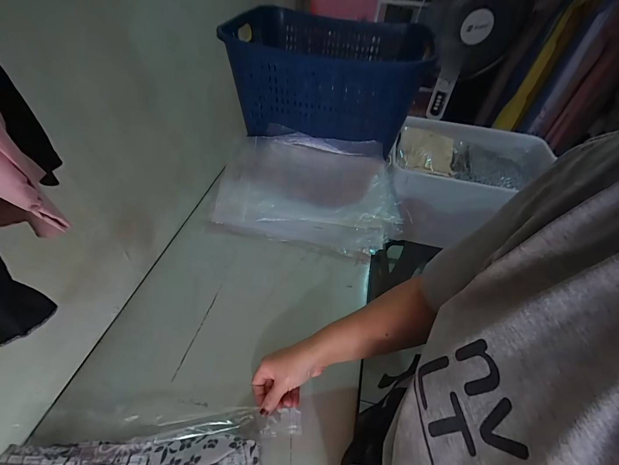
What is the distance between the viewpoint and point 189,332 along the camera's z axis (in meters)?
0.545

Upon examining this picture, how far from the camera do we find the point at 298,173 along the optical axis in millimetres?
852

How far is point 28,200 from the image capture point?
280 millimetres

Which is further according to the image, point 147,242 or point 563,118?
point 563,118

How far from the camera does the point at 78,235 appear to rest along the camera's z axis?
1.068 m

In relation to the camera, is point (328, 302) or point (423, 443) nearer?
point (423, 443)

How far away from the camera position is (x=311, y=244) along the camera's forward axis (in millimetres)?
698

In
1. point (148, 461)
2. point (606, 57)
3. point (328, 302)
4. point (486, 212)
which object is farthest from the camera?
point (606, 57)

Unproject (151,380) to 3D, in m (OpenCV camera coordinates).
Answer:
(-0.250, 0.235, 0.480)

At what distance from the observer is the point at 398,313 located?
40.8 centimetres

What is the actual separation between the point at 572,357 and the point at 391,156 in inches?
35.01

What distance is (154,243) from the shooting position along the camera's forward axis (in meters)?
1.283

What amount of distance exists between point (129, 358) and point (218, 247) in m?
0.259

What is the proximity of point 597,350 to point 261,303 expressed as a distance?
507 mm

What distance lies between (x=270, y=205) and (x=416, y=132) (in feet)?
2.141

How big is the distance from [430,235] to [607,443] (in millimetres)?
987

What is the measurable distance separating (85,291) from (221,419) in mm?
1026

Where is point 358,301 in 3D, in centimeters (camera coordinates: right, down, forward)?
(10.0, 14.1, 62.4)

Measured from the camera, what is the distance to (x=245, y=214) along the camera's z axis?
0.712m

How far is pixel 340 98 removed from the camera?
85.7cm

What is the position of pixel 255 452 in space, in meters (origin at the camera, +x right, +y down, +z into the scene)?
(-0.070, 0.287, 0.397)

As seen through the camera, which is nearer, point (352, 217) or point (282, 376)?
point (282, 376)

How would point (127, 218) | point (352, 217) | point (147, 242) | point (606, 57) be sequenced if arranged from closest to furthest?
point (352, 217)
point (127, 218)
point (147, 242)
point (606, 57)
